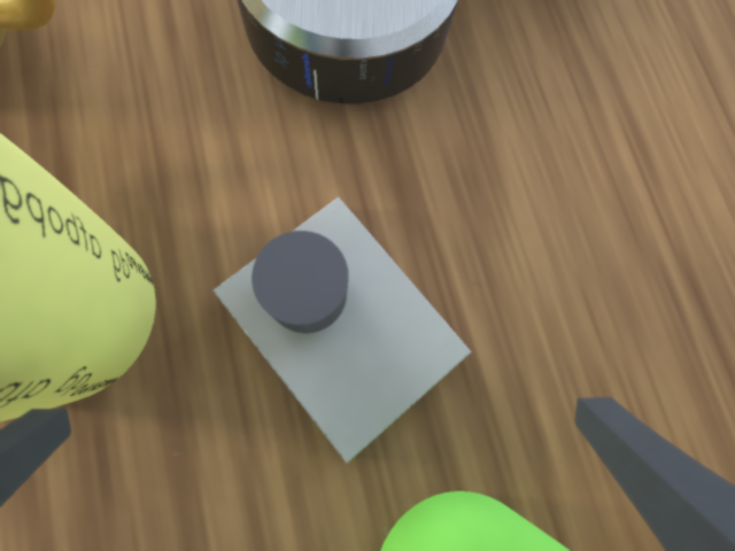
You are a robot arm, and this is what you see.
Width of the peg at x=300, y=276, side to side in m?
0.03
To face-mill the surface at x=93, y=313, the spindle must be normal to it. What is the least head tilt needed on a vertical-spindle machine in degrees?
86
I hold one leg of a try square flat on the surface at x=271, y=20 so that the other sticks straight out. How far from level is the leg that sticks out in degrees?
46
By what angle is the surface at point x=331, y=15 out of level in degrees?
0
